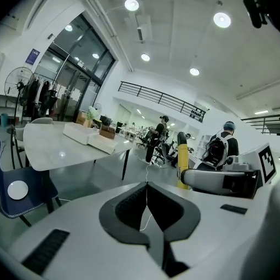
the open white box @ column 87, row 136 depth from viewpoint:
0.57 m
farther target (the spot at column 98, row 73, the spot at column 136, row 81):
the spot at column 136, row 81
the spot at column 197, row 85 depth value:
3.87 m
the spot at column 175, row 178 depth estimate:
2.24 m
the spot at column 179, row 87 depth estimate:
4.39 m
